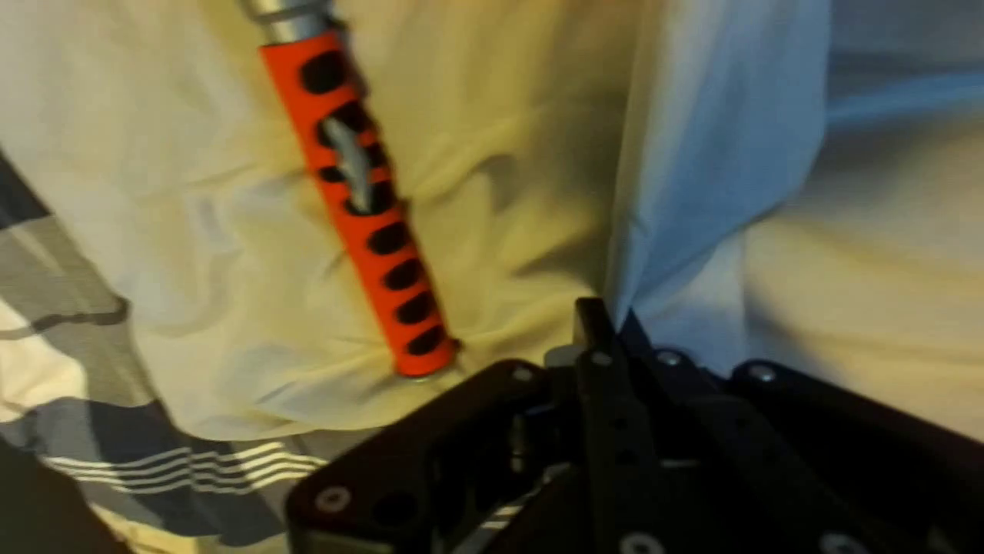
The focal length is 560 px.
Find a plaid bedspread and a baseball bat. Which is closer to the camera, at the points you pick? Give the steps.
Plaid bedspread: pixel (115, 430), depth: about 47.2 cm
Baseball bat: pixel (368, 231), depth: about 26.5 cm
Compare the depths: 26.5 < 47.2
Closer to the camera: baseball bat
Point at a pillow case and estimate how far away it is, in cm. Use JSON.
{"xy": [493, 231], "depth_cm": 26.5}
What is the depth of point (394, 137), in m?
0.256
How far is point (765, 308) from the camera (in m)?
0.222
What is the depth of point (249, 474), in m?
0.447
